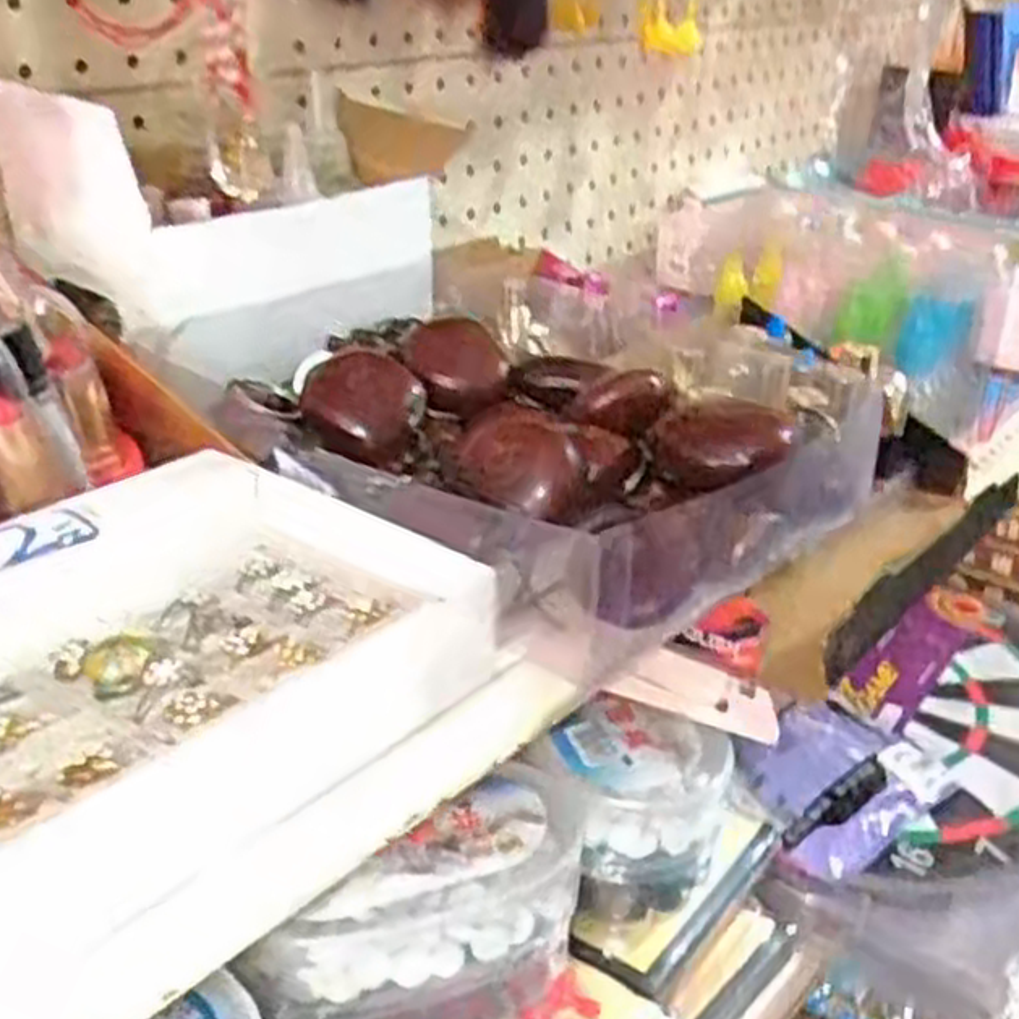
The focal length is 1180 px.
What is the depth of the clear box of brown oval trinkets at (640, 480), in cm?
43.1
